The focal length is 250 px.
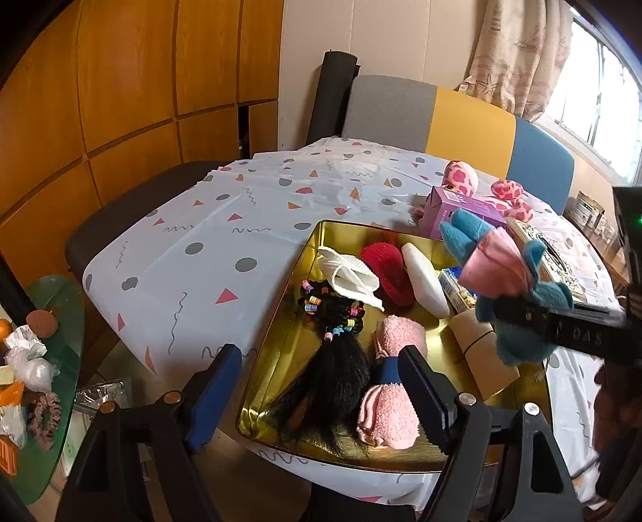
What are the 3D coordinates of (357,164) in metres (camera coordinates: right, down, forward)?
(0.106, -0.315, 0.613)

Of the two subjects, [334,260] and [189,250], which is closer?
[334,260]

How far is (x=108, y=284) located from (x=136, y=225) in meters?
0.181

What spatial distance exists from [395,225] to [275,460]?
394 mm

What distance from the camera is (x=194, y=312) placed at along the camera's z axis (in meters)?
0.265

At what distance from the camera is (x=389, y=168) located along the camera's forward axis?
0.631 m

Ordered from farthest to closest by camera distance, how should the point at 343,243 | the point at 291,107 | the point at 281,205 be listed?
the point at 291,107 → the point at 281,205 → the point at 343,243

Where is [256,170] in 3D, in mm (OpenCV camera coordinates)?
(-161, -283, 580)

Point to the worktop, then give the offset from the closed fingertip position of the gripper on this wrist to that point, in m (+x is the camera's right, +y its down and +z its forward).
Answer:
(193,225), offset (-0.231, -0.136, 0.274)

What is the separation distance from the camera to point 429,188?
566 mm

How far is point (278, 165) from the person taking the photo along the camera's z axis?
2.018ft

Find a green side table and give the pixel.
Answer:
(60, 353)

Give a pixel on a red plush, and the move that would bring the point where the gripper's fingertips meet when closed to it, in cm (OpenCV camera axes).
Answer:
(387, 269), offset (8.4, -4.8, 16.2)

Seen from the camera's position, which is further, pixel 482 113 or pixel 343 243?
pixel 482 113

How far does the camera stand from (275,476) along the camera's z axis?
0.565 m

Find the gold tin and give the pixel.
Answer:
[281, 345]

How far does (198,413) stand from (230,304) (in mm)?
225

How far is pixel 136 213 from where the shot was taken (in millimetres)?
446

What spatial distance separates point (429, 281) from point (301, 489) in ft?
2.314

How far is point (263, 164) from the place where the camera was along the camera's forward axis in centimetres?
62.4

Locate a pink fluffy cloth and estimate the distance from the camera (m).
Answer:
(391,414), 0.160 m

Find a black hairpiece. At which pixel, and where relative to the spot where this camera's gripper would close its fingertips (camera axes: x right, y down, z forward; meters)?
(333, 361), offset (0.012, 0.032, 0.064)

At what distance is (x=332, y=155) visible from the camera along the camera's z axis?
0.678 m
